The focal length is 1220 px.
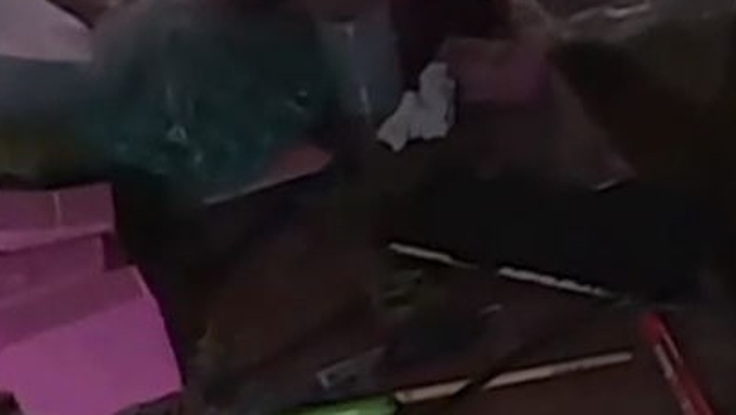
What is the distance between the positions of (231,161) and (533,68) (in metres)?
0.205

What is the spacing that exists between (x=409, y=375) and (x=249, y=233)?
0.171m

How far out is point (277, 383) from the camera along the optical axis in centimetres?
55.1

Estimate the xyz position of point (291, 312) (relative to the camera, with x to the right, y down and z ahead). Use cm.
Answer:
(-3.7, 5.1, 60.3)

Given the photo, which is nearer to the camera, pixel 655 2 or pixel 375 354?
pixel 375 354

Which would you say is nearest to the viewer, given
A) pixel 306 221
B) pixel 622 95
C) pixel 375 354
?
pixel 375 354

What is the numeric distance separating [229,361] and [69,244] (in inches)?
3.82

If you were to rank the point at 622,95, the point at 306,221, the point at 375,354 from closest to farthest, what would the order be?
1. the point at 375,354
2. the point at 306,221
3. the point at 622,95

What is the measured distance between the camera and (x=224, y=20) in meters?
0.782

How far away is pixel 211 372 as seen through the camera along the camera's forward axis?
57.0 cm

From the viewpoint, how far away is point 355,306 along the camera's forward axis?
1.915 feet

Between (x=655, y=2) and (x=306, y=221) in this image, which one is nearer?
(x=306, y=221)

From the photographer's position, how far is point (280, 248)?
657 mm

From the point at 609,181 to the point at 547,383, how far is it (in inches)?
6.60

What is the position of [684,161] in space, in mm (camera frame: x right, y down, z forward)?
(248, -37, 940)

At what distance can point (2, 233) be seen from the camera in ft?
1.977

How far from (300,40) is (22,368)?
0.303m

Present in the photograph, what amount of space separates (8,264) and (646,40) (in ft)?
2.051

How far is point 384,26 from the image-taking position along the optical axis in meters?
0.807

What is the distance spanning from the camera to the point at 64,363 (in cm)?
55.2

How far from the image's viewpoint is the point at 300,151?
0.742 meters

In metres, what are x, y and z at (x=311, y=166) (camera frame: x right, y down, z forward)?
(-0.033, -0.024, 0.737)
